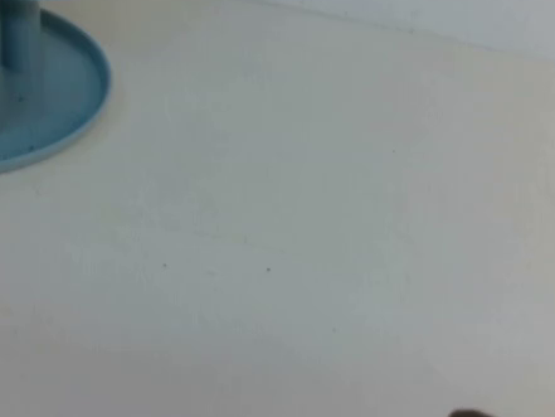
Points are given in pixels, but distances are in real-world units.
pixel (x=326, y=255) → pixel (x=351, y=359) length:
2.3 in
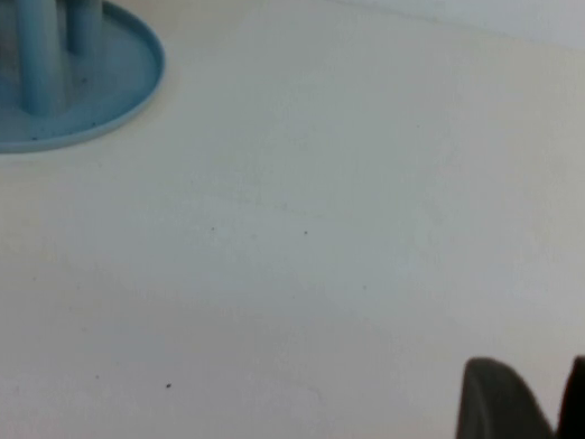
pixel (x=374, y=225) → pixel (x=247, y=194) length:
2.7 in
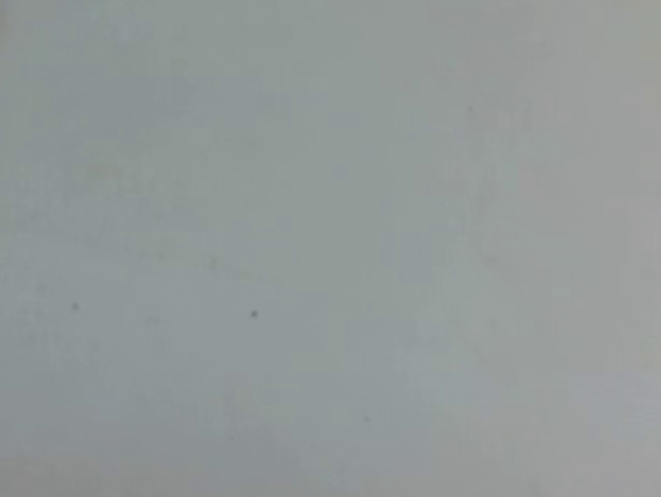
pixel (x=120, y=324) → pixel (x=228, y=48) length:
5.1 in
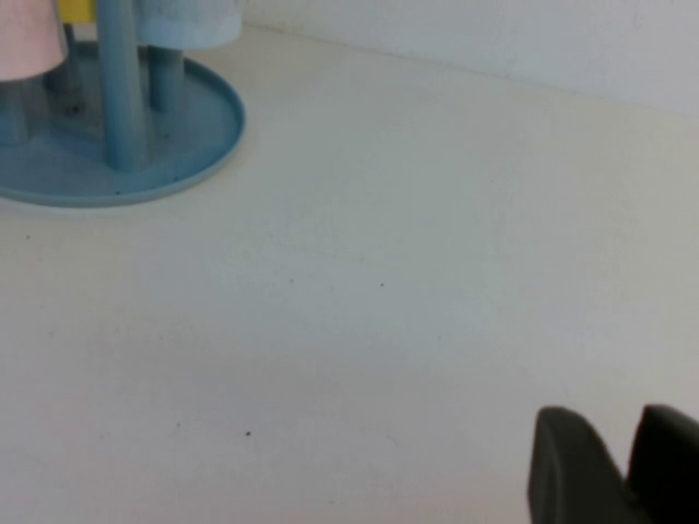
pixel (x=134, y=180) → pixel (x=292, y=472) length:
7.5 in
